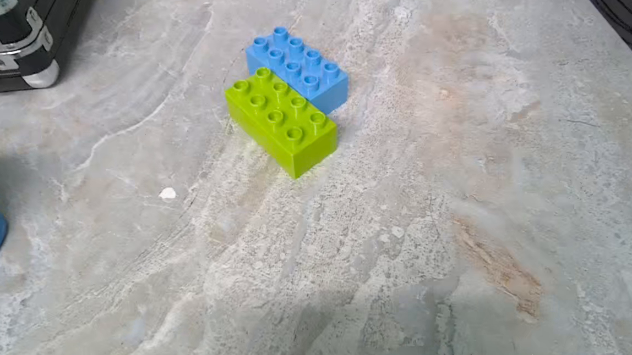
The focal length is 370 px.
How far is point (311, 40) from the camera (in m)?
0.292
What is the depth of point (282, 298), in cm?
17.7
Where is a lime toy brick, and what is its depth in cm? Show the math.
Location: (287, 125)
Edge pixels: (242, 80), (322, 159)
Apparent span = √((322 - 242)² + (159 - 80)²) = 112 px
Actual span ≈ 6.7 cm
Depth = focal length × actual span / apparent span = 370 × 6.7 / 112 = 22.1 cm
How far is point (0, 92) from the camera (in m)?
0.247
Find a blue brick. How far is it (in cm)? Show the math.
Location: (279, 52)
Edge pixels: (252, 44), (347, 92)
Apparent span = √((347 - 252)² + (92 - 44)²) = 106 px
Actual span ≈ 7.0 cm
Depth = focal length × actual span / apparent span = 370 × 7.0 / 106 = 24.4 cm
